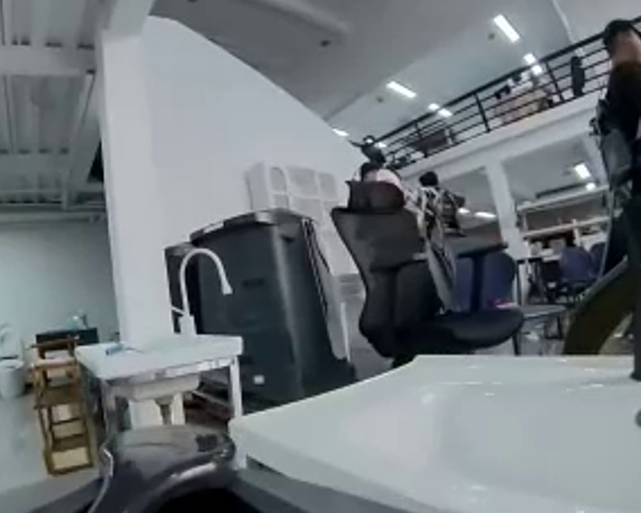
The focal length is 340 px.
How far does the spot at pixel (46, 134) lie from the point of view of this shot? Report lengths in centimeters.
Somewhere near 258.4 centimeters.
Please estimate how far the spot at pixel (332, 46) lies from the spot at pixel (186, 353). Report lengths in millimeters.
Somewhere around 7536 millimeters.
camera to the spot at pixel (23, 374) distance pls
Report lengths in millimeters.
The camera is 3107 millimeters from the spot at pixel (23, 374).
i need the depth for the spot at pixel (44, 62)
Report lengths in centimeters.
Looks like 165.6 centimeters.
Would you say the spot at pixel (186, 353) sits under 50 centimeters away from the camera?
no
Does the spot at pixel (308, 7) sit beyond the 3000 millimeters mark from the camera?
yes
